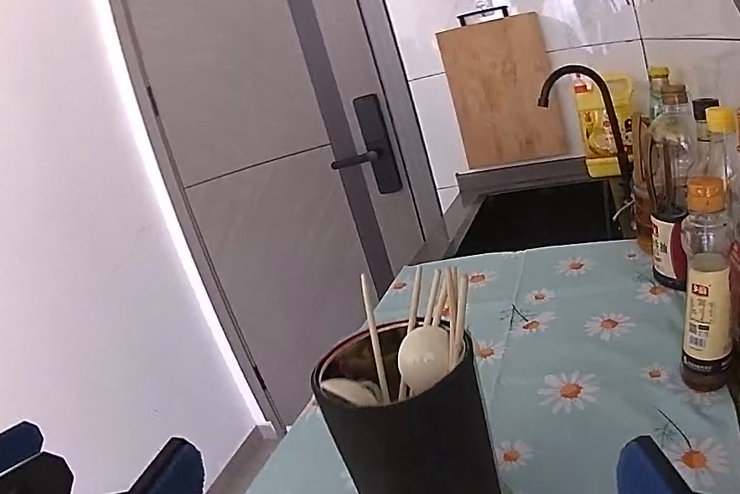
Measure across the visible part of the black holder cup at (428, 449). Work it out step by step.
Real size ≈ 9.6 cm
Opposite edges: (348, 471), (489, 433)
Apparent size = sqrt((489 - 348)^2 + (471 - 433)^2) = 146 px
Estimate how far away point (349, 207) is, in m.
1.502
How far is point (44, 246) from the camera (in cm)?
124.1
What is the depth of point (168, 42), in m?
1.383
